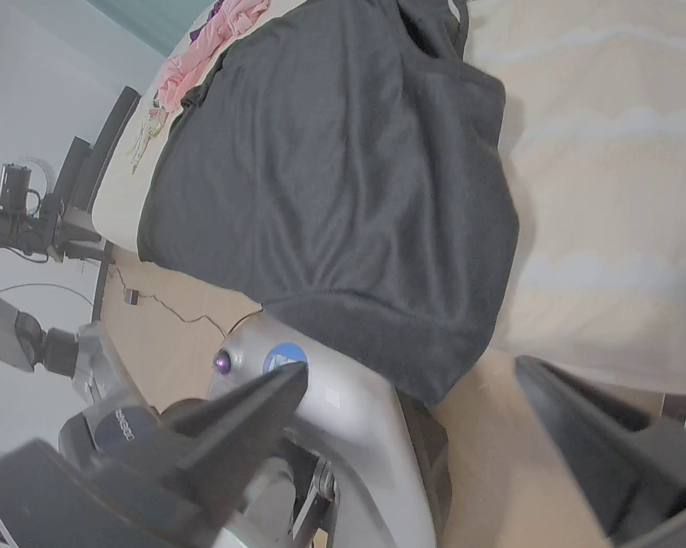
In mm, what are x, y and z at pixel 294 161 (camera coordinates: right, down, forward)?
(-42, -88, 208)

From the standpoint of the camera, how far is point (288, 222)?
0.198 meters

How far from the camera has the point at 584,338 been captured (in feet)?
0.319

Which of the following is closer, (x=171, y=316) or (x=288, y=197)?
(x=288, y=197)

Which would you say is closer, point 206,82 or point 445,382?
point 445,382

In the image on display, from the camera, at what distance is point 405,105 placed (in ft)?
0.494

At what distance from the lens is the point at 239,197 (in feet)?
0.826

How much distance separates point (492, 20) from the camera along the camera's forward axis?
126mm

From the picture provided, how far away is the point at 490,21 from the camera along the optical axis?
0.416ft

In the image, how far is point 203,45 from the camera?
476 millimetres

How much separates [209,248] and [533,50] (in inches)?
13.01

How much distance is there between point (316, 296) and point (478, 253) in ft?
0.332

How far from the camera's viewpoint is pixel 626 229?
77 mm

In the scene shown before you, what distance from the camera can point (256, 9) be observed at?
0.405 m

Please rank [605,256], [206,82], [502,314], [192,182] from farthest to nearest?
[206,82] > [192,182] > [502,314] > [605,256]

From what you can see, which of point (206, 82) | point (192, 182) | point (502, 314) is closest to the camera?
point (502, 314)

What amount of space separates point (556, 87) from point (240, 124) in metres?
0.323

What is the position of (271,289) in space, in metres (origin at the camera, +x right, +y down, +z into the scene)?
(-0.055, 0.012, 0.209)

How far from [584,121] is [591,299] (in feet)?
0.304

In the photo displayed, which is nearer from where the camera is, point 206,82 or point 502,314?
point 502,314

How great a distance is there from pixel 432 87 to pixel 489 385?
1.714ft

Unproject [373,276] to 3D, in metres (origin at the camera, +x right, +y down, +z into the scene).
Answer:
(0.016, 0.001, 0.148)

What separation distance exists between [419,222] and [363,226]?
35 millimetres
